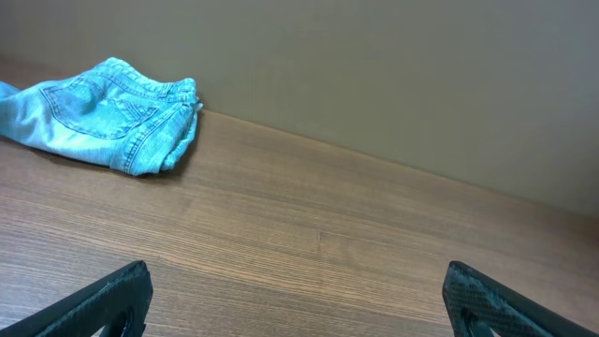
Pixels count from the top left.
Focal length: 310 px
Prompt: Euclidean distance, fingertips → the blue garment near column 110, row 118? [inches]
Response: About 16.9 in from the blue garment.

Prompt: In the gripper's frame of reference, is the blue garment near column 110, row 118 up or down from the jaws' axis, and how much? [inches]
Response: Shift 1.9 in down.

